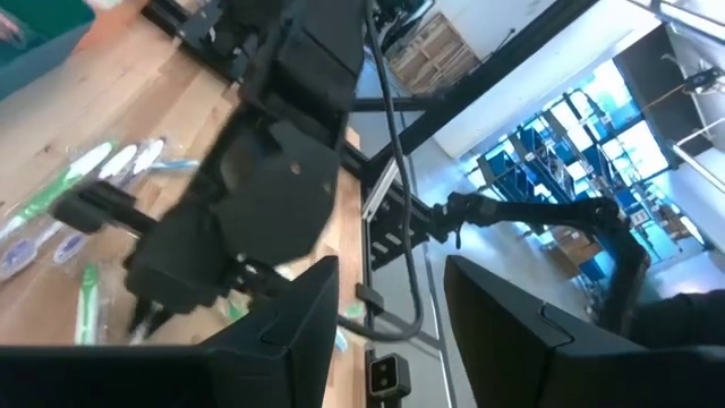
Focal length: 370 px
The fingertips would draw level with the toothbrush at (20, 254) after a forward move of 0.15 m.
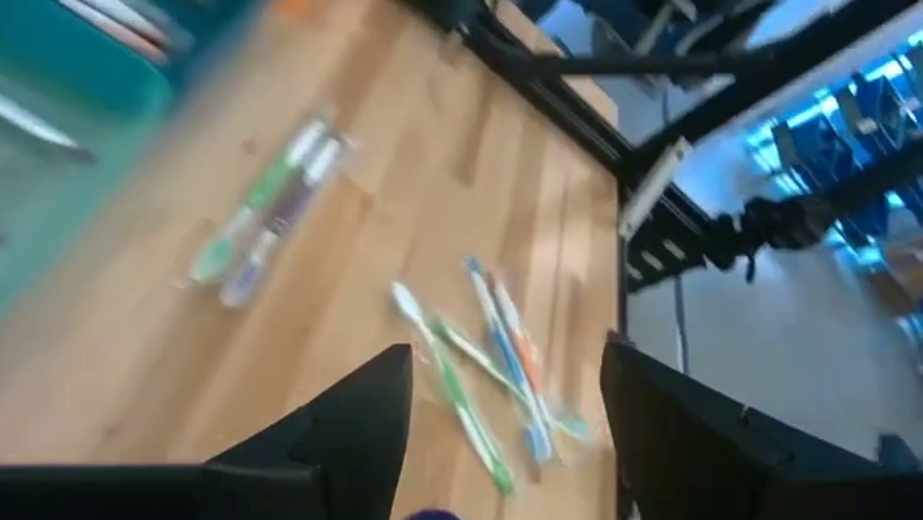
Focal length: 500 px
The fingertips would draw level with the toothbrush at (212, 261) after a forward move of 0.20 m.
